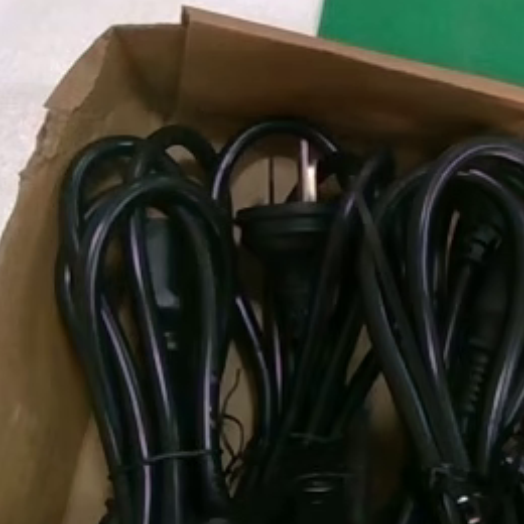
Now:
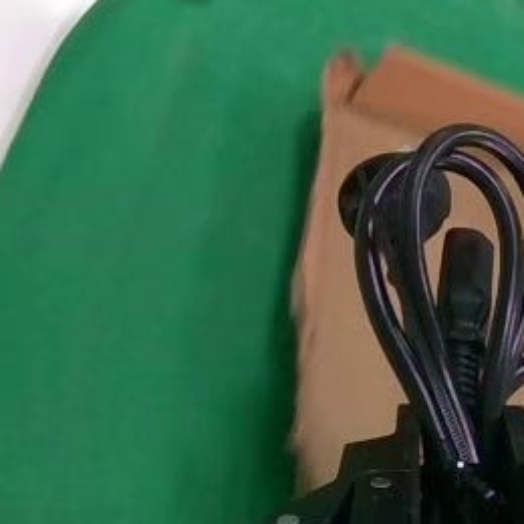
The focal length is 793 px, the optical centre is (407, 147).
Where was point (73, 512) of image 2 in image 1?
[494, 63]
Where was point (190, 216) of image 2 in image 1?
out of view
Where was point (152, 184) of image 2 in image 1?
out of view
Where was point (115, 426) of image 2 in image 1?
out of view
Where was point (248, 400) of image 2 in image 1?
out of view
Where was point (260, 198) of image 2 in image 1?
out of view
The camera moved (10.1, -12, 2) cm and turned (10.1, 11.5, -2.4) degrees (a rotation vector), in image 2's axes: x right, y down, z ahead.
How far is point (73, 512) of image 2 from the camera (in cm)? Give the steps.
In image 1: (494, 63)
Lens distortion: small
With the camera's turn undone = (494, 63) rotated by (-10.1, -11.5, 2.4) degrees = (334, 204)
Parallax in y = 204 - 512 = -308 px
Pixels from centre = 204 - 147 = 57 px
Depth = (focal length * move down - pixels from centre * move ahead) / parallax = (793 * (-12) - 57 * 2) / (-308) = (-9516 - 114) / (-308) = -9630 / (-308) = 31.3 cm
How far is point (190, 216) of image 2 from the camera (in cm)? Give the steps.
In image 1: out of view, so can't triangulate
Depth: about 39.7 cm
